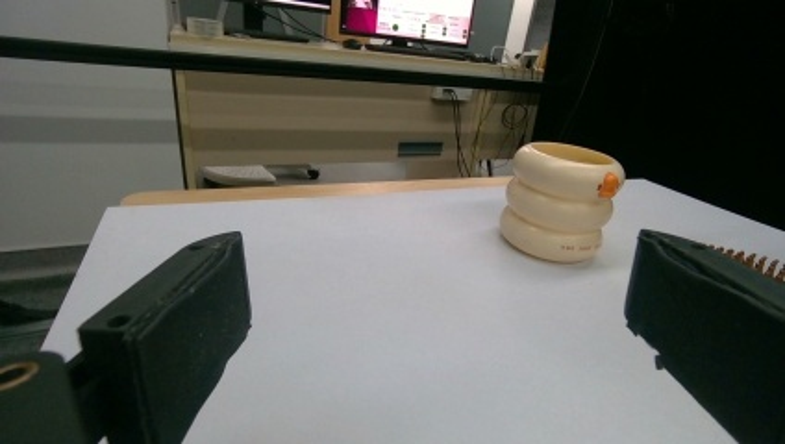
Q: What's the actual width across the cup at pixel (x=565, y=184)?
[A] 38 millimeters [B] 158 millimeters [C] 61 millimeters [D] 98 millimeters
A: D
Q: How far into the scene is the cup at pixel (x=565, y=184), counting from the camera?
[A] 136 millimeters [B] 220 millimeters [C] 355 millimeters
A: C
